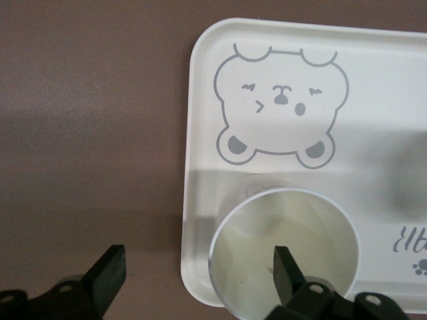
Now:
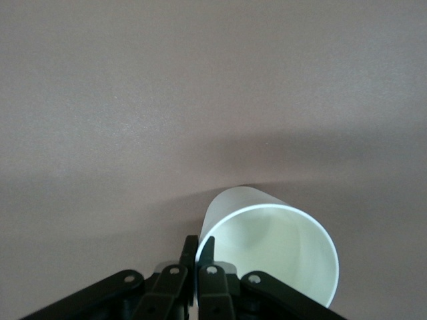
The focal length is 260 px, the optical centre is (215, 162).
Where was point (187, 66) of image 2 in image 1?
out of view
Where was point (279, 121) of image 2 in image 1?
out of view
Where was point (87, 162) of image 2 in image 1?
out of view
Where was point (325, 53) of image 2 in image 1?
out of view
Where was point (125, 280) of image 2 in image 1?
on the gripper
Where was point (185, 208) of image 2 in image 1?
out of view
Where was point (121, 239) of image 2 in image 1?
out of view
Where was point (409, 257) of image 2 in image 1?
out of view
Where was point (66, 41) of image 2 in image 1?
out of view
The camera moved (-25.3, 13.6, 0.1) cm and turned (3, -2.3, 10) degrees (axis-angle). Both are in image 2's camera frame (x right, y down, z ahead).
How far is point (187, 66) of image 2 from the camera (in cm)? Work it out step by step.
Match in image 1: out of view, so can't triangulate
Depth by eye ≈ 20.7 cm
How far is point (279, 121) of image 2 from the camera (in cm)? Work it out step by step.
Match in image 1: out of view, so can't triangulate
Depth by eye ≈ 21.2 cm
